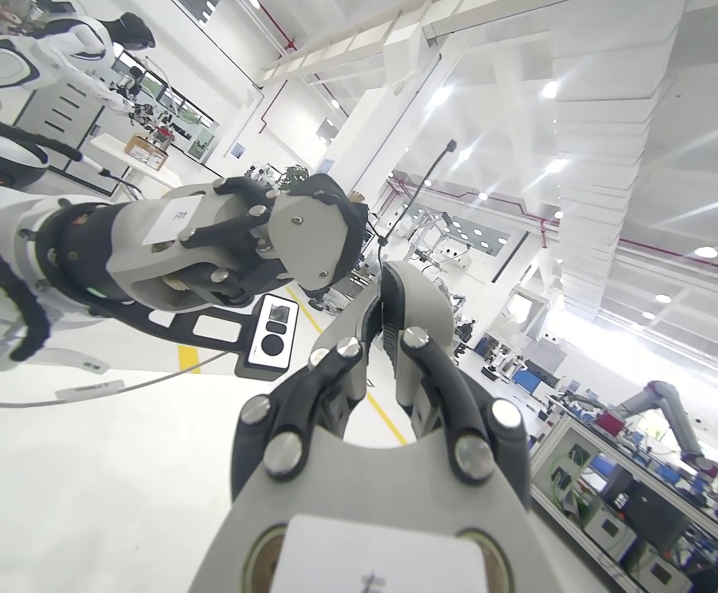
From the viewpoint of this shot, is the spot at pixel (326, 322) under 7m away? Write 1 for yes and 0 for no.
1
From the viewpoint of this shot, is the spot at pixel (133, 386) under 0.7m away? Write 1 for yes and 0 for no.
1
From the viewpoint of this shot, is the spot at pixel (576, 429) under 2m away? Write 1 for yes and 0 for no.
0
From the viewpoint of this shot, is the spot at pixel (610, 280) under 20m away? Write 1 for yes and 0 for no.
1
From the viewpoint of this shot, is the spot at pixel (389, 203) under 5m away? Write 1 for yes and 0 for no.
0
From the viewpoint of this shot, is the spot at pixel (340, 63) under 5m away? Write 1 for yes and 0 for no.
0
